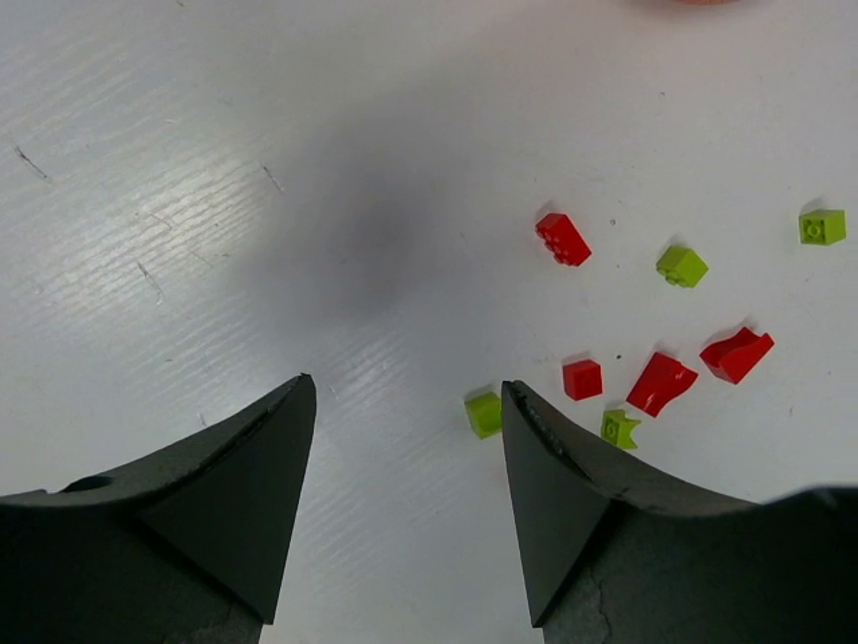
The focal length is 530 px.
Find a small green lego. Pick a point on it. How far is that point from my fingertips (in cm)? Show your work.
Where the fingertips would meet: at (406, 387), depth ≈ 14.9 cm
Small green lego: at (680, 264), depth ≈ 25.9 cm
Forward = object depth − fingertip depth = 25.9 − 14.9 = 11.0 cm
Right of the fingertips ≈ 13.1 cm
Down from the fingertips ≈ -4.8 cm
Distance = √(forward² + right² + down²) = √(11.0² + 13.1² + (-4.8)²) = 17.8 cm
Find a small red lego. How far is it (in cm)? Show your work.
Location: (665, 379)
Edge pixels: (647, 412), (678, 361)
Size in pixels = √((678 − 647)² + (412 − 361)²) = 60 px
True size ≈ 3.2 cm
Depth = focal length × true size ÷ size in pixels = 530 × 3.2 ÷ 60 = 28.3 cm
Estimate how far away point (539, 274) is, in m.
0.26
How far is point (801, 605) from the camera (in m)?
0.04
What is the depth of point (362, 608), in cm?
27.4
